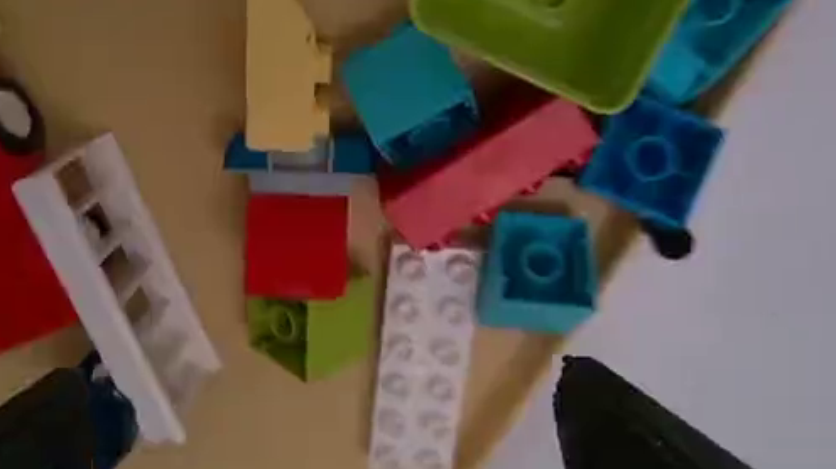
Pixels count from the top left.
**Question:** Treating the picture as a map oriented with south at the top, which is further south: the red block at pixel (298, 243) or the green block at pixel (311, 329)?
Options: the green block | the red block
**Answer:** the red block

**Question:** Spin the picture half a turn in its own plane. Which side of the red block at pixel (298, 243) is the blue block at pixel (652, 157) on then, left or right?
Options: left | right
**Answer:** left

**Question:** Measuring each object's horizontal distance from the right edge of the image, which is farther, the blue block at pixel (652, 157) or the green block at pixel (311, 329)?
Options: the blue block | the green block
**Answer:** the green block

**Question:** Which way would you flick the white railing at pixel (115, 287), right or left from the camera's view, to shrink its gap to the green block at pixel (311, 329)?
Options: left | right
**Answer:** right

